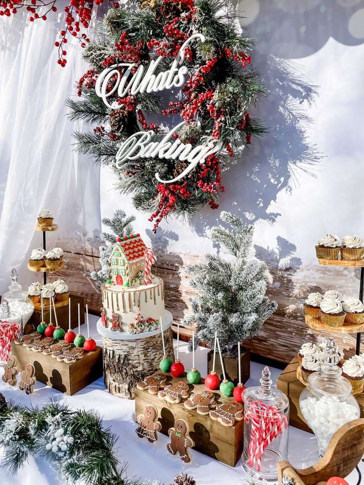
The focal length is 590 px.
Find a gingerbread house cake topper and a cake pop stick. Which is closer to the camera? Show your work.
Gingerbread house cake topper: pixel (131, 261), depth ≈ 163.1 cm
Cake pop stick: pixel (240, 383), depth ≈ 139.4 cm
Comparison: 139.4 < 163.1
Closer to the camera: cake pop stick
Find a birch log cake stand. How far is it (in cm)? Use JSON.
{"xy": [133, 355], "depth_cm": 158.9}
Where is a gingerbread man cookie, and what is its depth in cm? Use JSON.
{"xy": [180, 440], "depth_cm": 134.2}
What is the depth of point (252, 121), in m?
1.67
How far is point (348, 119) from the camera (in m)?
1.54
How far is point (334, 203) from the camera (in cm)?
159.6
